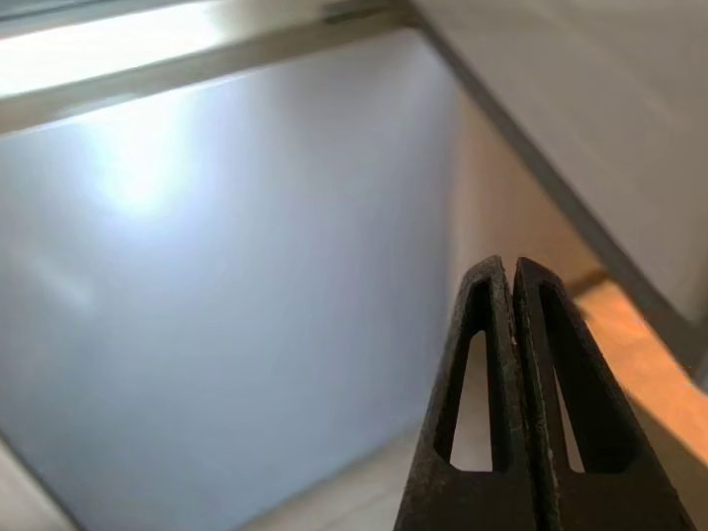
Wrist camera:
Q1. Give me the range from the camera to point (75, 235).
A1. 65.2 cm

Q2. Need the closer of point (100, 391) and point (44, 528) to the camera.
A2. Point (100, 391)

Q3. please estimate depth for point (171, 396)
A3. 81.6 cm

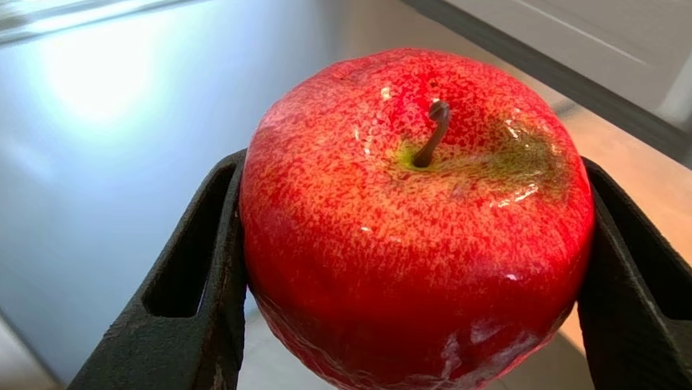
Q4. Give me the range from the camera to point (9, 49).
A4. 54.5 cm

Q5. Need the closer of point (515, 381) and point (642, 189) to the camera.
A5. Point (515, 381)

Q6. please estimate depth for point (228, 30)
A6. 67.4 cm

